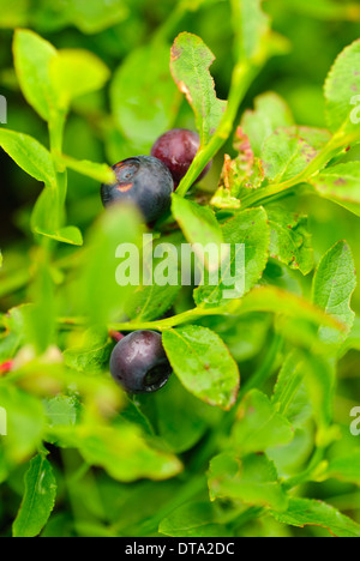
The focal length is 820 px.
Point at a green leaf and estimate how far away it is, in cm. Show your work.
Position in the image: (120, 452)
Opposite edges: (55, 430), (180, 471)
Apparent size = √((180 - 55)² + (471 - 430)²) = 132 px
Real size ≈ 1.2 cm
Distance = focal length × real size / apparent size = 820 × 1.2 / 132 = 7.5 cm
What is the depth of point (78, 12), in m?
0.130
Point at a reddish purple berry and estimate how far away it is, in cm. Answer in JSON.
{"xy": [178, 152], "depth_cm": 9.8}
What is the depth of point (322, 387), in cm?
8.7
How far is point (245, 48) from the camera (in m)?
0.077
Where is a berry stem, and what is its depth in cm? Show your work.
Position in the image: (225, 126)
Opposite edges: (184, 195), (252, 64)
Apparent size = √((252 - 184)² + (195 - 64)²) = 148 px
Real size ≈ 1.5 cm
Distance = focal length × real size / apparent size = 820 × 1.5 / 148 = 8.3 cm
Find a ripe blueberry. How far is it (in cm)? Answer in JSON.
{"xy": [141, 186], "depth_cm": 9.0}
